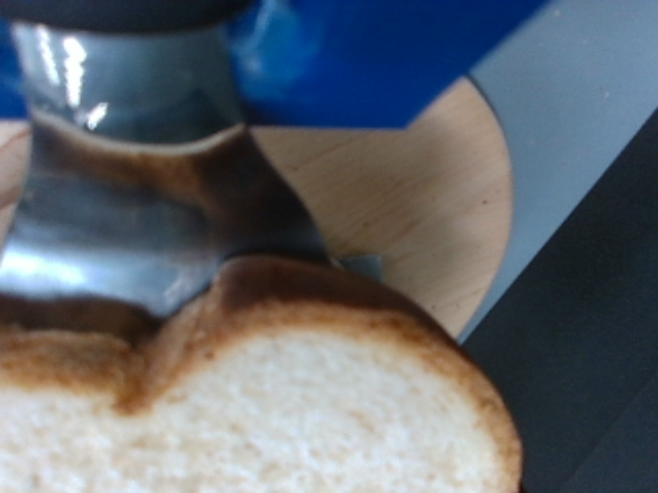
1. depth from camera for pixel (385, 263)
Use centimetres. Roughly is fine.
16 centimetres.
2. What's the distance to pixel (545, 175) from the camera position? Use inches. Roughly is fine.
7 inches.
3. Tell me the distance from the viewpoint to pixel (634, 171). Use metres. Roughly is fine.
0.21 metres.
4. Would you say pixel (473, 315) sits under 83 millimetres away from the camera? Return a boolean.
False
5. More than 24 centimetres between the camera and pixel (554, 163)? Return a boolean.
False
